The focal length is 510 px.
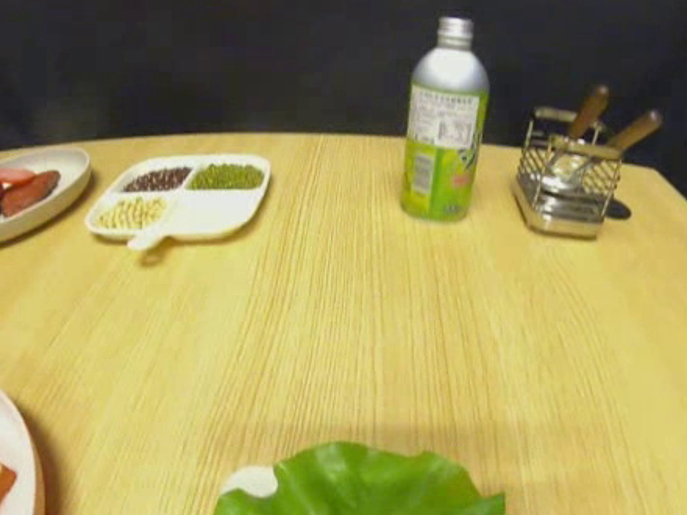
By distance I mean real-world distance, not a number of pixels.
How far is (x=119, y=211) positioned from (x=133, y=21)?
0.41m

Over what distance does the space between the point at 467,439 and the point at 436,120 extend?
0.876ft

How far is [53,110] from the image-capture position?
75.0 cm

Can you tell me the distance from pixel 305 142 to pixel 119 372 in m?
0.40

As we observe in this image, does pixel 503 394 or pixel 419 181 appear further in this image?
pixel 419 181

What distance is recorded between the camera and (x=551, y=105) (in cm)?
64.0

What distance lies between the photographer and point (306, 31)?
0.62m

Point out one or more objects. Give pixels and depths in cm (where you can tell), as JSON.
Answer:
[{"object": "wire utensil holder", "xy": [573, 172]}, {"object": "green bottle", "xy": [444, 124], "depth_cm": 38.2}, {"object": "wooden table", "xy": [416, 340], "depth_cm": 31.6}]

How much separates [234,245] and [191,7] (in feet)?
1.50

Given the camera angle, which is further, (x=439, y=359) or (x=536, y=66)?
(x=536, y=66)

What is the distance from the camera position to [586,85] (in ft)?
2.01

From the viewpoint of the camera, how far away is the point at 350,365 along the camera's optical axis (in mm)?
299

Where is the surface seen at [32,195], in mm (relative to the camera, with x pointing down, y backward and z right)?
(-88, -478, -332)

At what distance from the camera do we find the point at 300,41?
63.2 cm

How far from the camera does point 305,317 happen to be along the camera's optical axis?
33.6cm

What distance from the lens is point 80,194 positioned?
19.95 inches

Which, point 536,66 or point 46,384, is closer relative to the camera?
point 46,384

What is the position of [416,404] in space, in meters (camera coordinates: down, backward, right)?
(0.093, -0.273, 0.041)
